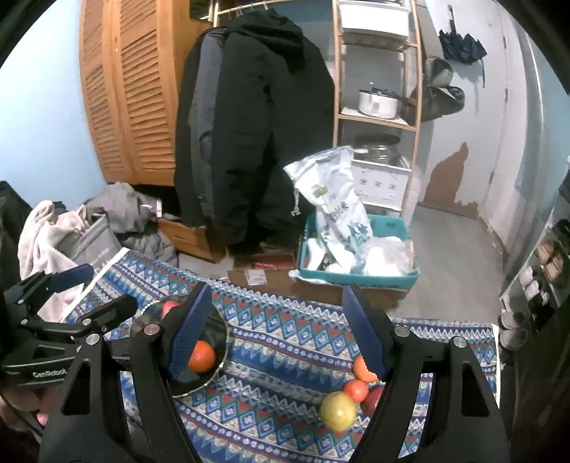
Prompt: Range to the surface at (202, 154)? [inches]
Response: About 23.9 in

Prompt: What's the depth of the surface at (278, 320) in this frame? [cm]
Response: About 42.6 cm

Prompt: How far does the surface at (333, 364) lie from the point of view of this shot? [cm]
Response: About 35.9 cm

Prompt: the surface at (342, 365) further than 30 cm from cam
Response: Yep

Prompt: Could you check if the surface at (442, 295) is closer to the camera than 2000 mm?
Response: Yep

